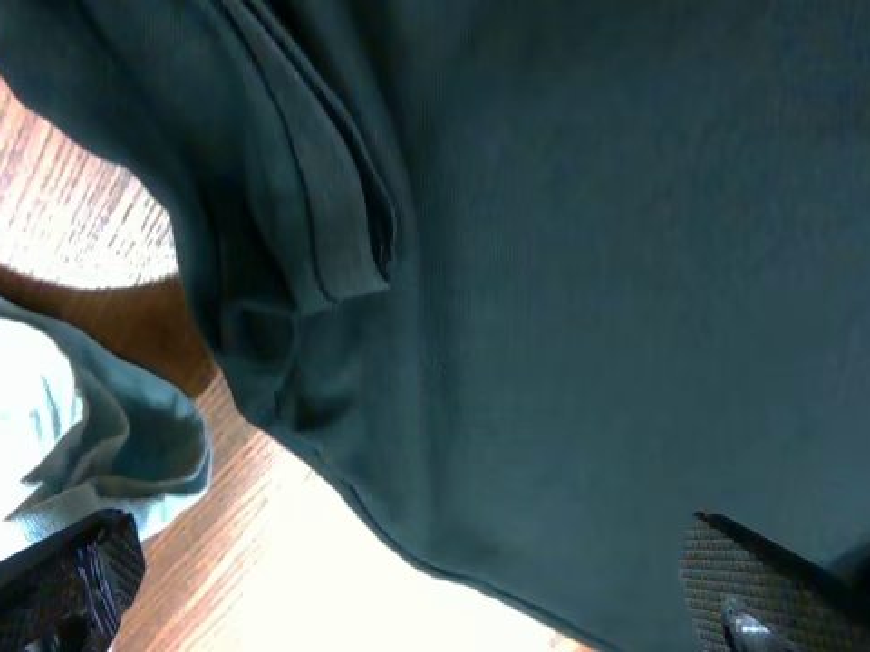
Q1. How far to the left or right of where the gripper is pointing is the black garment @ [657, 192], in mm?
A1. right 65 millimetres

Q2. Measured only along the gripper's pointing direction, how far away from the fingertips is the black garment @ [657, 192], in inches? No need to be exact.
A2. 3 inches

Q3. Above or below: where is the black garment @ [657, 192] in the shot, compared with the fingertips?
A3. above

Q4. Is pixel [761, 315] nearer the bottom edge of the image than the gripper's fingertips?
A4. no

